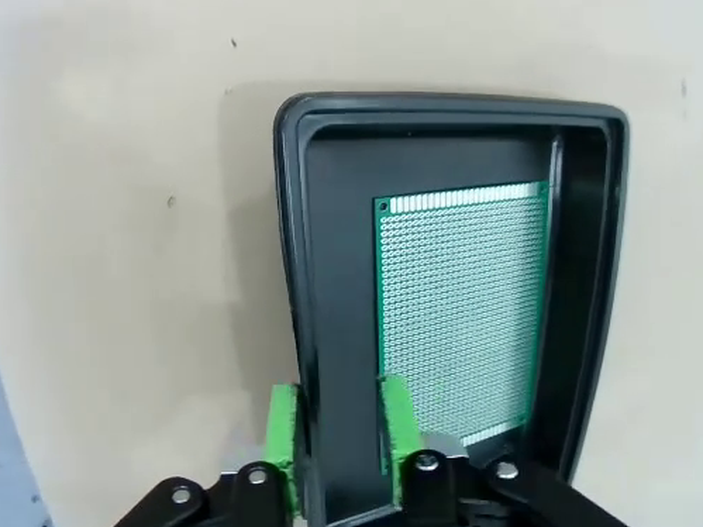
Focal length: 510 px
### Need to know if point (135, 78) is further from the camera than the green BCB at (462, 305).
no

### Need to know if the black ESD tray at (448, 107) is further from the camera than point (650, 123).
no

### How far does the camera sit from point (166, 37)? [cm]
14.4

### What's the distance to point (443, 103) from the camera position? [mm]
140

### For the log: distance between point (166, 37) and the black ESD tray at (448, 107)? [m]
0.091

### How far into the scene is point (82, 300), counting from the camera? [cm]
15.8

